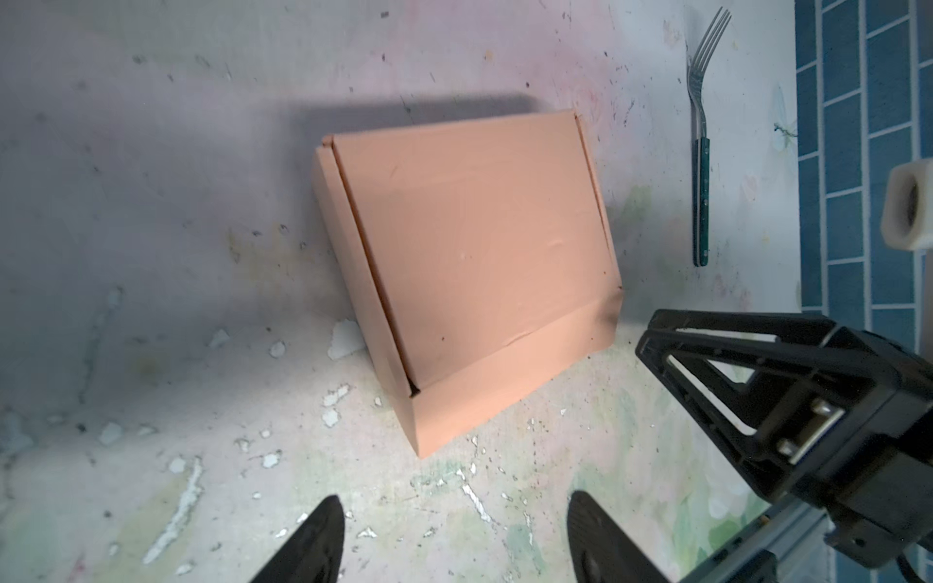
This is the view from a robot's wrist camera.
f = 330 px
the box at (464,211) lateral offset from the jaws	right 7 mm
TCP to the box along tool axis	95 mm
Image up/down needed from the gripper axis for the box	up
